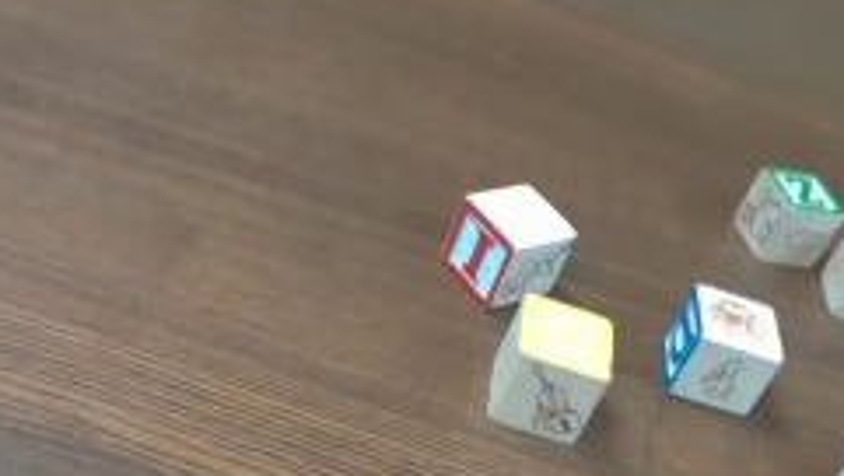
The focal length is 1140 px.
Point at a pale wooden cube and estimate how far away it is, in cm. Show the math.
Position in the image: (558, 351)
Edges: (531, 433), (573, 307)
Size in pixels = √((573 − 531)² + (433 − 307)²) = 133 px
Physical size ≈ 4.1 cm
Distance = focal length × physical size ÷ size in pixels = 1140 × 4.1 ÷ 133 = 35.1 cm
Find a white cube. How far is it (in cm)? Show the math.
Position in the image: (719, 351)
Edges: (667, 332), (780, 370)
Size in pixels = √((780 − 667)² + (370 − 332)²) = 119 px
Physical size ≈ 4.0 cm
Distance = focal length × physical size ÷ size in pixels = 1140 × 4.0 ÷ 119 = 38.3 cm
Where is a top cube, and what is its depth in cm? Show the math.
Position in the image: (509, 243)
Edges: (465, 204), (549, 288)
Size in pixels = √((549 − 465)² + (288 − 204)²) = 119 px
Physical size ≈ 4.2 cm
Distance = focal length × physical size ÷ size in pixels = 1140 × 4.2 ÷ 119 = 40.2 cm
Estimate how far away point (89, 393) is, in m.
0.305
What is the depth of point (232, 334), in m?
0.342
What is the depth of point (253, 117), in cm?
43.6
